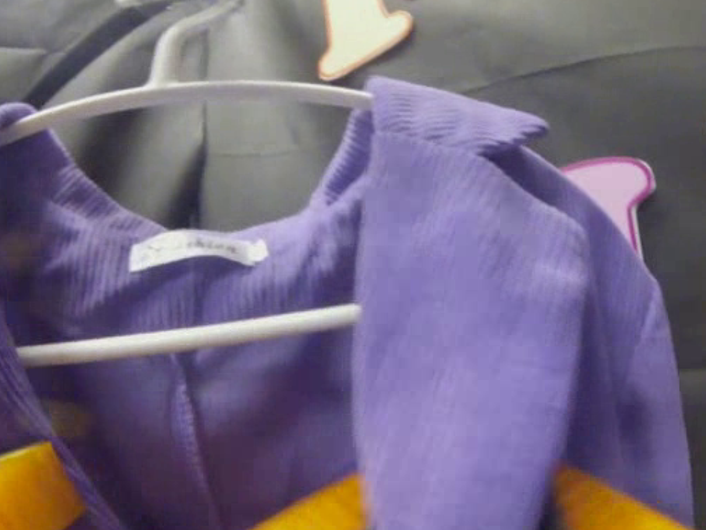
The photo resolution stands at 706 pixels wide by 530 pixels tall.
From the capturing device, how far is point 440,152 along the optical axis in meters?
0.15

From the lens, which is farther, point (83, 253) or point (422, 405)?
point (83, 253)

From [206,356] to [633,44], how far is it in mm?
499

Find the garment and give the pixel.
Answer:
(469, 324)

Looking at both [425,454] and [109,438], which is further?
[109,438]

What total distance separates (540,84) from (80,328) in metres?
0.47

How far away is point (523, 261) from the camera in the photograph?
129mm

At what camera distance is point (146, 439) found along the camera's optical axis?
0.15m

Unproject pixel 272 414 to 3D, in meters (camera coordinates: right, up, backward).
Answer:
(-0.034, -0.065, -0.167)

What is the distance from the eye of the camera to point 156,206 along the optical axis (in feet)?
2.05

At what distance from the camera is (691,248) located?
31.9 centimetres

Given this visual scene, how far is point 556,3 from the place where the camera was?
41.2 centimetres

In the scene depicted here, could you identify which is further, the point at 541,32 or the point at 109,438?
the point at 541,32

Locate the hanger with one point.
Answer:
(189,96)

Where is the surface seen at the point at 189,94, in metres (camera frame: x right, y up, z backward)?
(-0.064, 0.070, -0.149)

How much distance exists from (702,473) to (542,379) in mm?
390

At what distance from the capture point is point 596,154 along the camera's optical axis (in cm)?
37.9

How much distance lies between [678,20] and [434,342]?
0.50 metres

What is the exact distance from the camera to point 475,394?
0.12 metres
